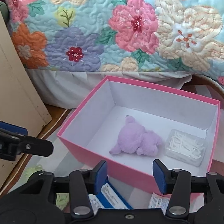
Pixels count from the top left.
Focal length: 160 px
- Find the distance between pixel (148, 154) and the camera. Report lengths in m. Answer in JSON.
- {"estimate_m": 0.337}
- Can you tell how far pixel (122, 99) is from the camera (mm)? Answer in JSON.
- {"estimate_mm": 455}
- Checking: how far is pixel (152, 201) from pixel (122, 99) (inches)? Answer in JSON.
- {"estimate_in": 11.0}
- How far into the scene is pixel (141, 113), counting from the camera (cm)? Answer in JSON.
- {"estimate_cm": 44.6}
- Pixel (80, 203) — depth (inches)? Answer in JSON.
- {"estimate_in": 2.4}
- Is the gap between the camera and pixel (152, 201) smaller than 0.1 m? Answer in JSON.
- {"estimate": false}
